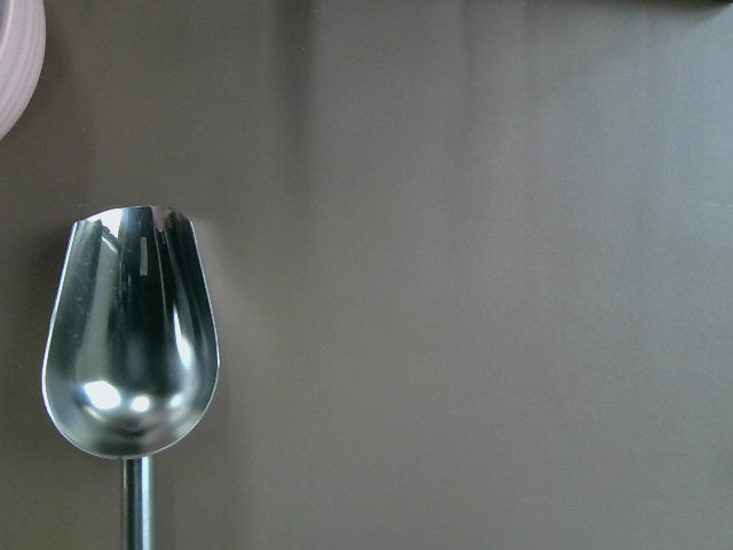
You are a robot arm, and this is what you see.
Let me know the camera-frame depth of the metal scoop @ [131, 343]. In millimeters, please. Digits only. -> 317
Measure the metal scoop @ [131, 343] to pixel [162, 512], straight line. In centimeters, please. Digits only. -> 12.1
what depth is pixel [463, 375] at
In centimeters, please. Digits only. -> 36.7
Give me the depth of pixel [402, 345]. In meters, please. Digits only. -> 0.362
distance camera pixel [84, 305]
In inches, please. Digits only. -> 12.3
